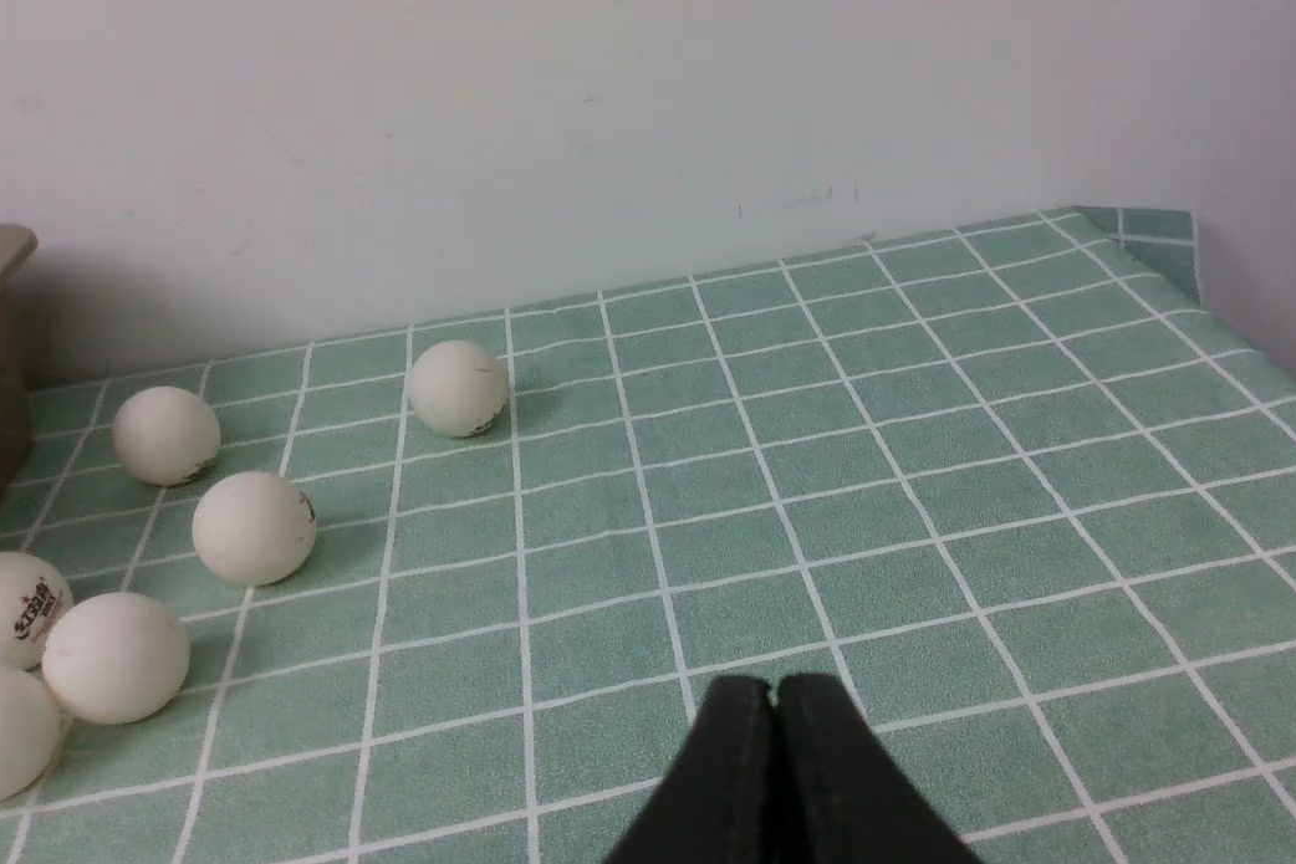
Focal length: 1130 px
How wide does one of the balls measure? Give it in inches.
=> Approximately 1.6 inches.
